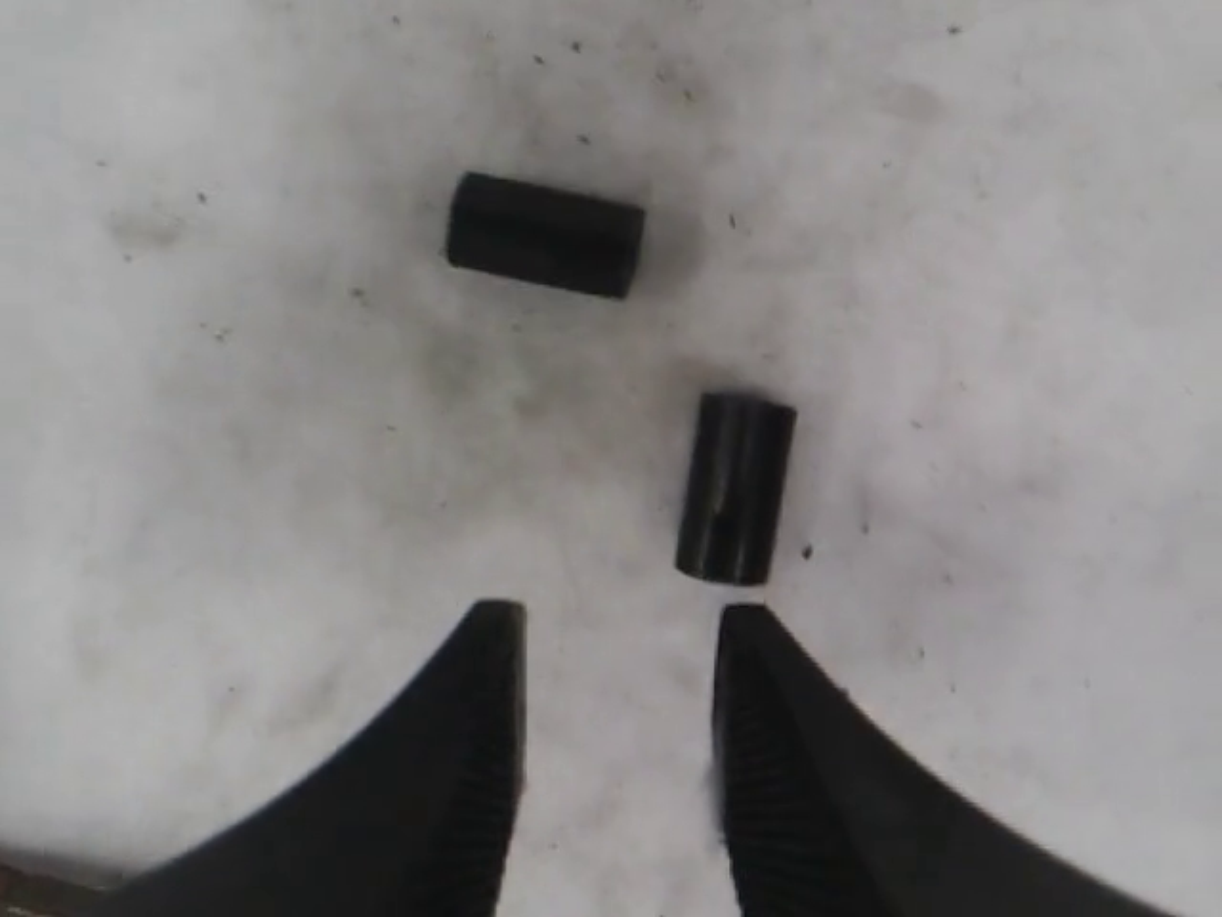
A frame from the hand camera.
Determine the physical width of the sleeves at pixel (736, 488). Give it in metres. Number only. 0.02
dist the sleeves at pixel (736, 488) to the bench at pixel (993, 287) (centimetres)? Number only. 6
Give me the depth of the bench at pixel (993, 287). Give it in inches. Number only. 7
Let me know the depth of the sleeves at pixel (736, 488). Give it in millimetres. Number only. 170
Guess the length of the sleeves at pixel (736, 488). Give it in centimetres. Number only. 3
